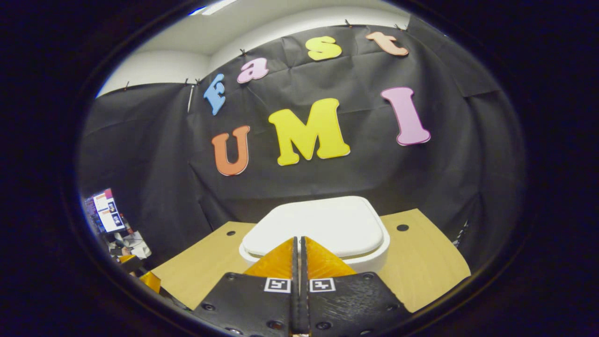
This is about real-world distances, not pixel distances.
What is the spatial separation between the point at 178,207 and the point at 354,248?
1.132 meters

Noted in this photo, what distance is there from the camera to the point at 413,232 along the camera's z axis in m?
0.439

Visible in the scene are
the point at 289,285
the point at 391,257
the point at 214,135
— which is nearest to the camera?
the point at 289,285

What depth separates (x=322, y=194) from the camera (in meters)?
0.688

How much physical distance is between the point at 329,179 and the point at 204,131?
35.87 inches

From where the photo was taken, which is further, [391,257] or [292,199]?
[292,199]

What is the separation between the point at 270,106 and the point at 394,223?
0.888 meters

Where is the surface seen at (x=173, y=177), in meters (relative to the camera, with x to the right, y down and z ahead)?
(-0.899, 0.029, 0.762)

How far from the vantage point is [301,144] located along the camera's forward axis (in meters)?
0.677

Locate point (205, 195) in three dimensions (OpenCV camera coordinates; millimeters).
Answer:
(-691, 178, 910)

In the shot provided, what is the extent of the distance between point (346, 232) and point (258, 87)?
88.2 cm

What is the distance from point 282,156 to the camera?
718mm

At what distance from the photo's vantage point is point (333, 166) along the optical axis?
0.652 metres

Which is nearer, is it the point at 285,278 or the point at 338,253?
the point at 285,278

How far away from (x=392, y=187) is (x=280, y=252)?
24.97 inches

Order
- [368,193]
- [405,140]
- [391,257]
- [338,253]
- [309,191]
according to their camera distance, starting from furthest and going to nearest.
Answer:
1. [309,191]
2. [368,193]
3. [405,140]
4. [391,257]
5. [338,253]

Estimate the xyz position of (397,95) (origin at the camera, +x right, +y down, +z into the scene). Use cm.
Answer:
(41.6, -38.5, 47.0)

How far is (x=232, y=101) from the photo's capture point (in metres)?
0.761

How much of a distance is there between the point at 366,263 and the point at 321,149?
578 millimetres

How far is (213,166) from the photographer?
2.823 feet

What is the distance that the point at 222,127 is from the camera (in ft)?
2.638

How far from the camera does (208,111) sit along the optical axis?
2.704ft
